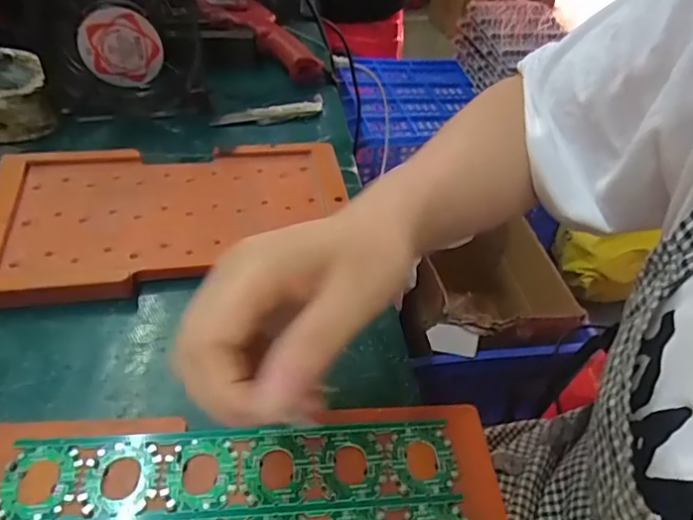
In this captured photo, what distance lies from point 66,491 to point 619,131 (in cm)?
31.8

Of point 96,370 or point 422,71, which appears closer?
point 96,370

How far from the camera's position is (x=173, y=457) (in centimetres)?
25.3

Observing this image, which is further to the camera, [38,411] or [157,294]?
[157,294]

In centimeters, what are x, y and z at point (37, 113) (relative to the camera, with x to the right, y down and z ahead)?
(-23.7, -11.1, 45.1)

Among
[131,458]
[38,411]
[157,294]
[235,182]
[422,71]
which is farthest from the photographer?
[422,71]

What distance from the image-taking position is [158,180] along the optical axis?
415mm

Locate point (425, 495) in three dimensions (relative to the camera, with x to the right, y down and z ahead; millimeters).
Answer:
(36, 108, 245)

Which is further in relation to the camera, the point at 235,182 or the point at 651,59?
the point at 235,182

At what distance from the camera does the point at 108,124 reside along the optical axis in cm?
48.6

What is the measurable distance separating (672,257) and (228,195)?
0.947 ft

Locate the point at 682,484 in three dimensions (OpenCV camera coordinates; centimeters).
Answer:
(12.0, 8.0, 18.6)

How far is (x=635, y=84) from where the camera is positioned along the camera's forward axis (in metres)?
0.271

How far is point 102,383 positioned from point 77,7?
290 millimetres

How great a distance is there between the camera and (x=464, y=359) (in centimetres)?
93.6

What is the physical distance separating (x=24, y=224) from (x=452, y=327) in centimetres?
69.3

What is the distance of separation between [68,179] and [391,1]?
1.224 meters

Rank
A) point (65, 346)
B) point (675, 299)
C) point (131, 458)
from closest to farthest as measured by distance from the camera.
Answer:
point (675, 299), point (131, 458), point (65, 346)

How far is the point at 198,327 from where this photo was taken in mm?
194

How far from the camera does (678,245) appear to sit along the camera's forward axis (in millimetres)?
238

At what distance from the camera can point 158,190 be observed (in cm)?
40.7

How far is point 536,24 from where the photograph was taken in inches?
51.14

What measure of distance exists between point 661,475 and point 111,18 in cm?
45.9
